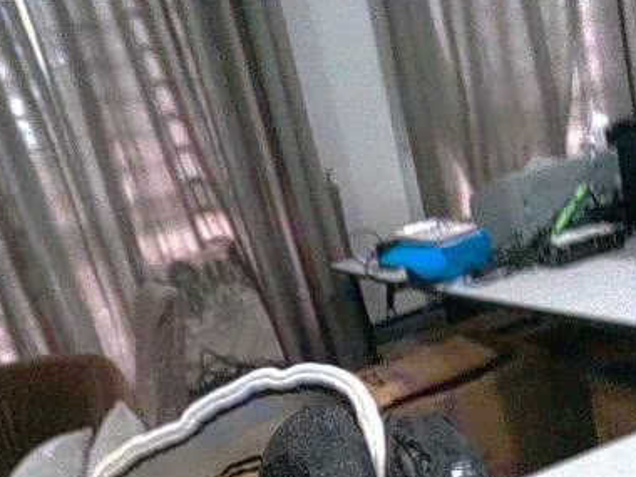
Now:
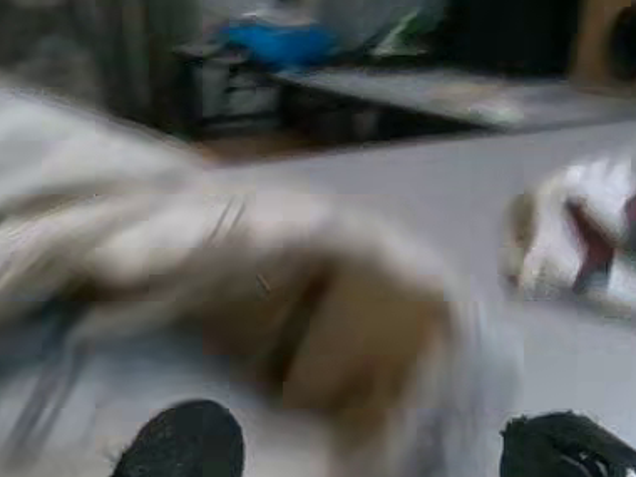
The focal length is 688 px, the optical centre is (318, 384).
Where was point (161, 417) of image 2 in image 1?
on the gripper
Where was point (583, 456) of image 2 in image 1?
on the gripper
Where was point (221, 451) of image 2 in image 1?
on the gripper
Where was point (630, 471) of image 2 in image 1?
on the gripper
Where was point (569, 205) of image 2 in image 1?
out of view
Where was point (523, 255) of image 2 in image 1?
out of view
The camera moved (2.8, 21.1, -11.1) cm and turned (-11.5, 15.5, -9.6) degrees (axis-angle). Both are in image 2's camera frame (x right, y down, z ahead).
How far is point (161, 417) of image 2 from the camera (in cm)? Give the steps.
Same point in image 1: it moves with the camera, so can't triangulate
Depth ≈ 8.8 cm
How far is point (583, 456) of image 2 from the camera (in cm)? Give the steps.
Same point in image 1: it moves with the camera, so can't triangulate
Depth ≈ 7.8 cm
